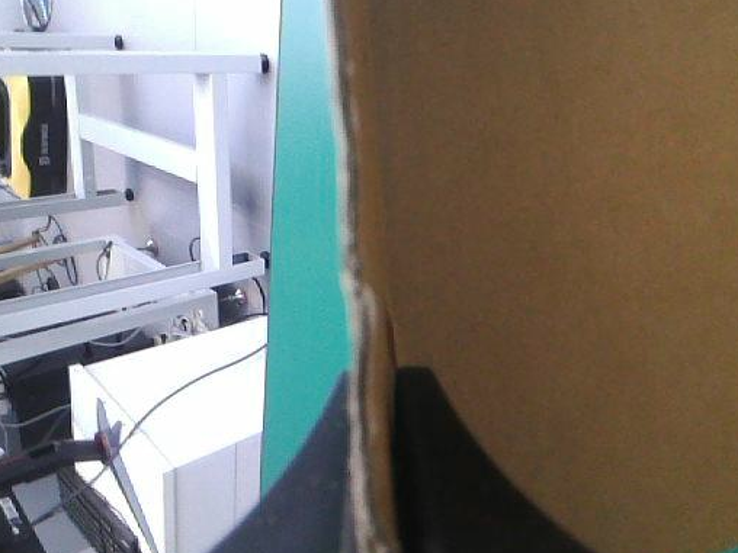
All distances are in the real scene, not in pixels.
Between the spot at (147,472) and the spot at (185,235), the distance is 0.92 m.
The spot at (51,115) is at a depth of 2.51 m.
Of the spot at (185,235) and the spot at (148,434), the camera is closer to the spot at (148,434).
